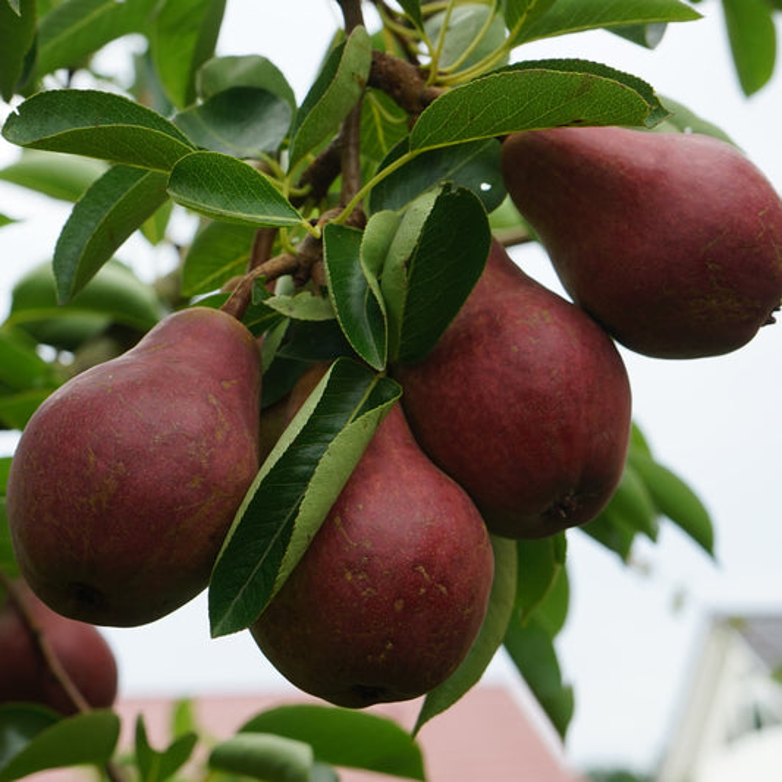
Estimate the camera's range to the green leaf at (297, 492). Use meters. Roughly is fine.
0.50 meters
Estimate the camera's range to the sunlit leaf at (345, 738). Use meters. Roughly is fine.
0.72 meters
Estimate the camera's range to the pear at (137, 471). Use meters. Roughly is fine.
0.49 meters
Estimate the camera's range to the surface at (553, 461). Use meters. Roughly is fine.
0.54 meters
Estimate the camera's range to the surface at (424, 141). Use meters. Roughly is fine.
0.55 meters
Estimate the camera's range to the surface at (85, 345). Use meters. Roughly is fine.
0.90 meters
